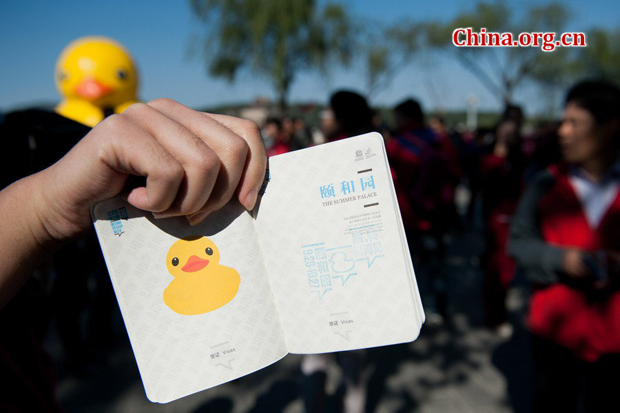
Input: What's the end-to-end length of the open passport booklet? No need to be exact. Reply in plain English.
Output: 17 centimetres end to end.
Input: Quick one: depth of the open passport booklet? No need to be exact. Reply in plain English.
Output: The open passport booklet sits about 29 centimetres away.
